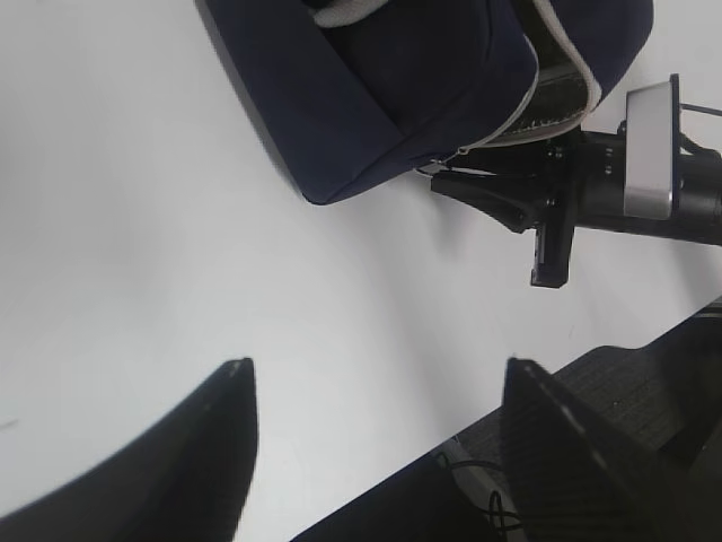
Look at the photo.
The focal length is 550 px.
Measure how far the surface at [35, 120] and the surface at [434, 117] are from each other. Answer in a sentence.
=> I'd say 252 mm.
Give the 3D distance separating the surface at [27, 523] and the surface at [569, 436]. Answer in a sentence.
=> It's about 74 mm.
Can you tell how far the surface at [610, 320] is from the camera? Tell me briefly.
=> 511 mm from the camera.
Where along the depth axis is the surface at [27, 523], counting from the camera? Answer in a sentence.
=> The surface at [27, 523] sits about 64 mm away.
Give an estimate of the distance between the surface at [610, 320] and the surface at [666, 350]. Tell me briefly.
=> Around 1192 mm, point to point.
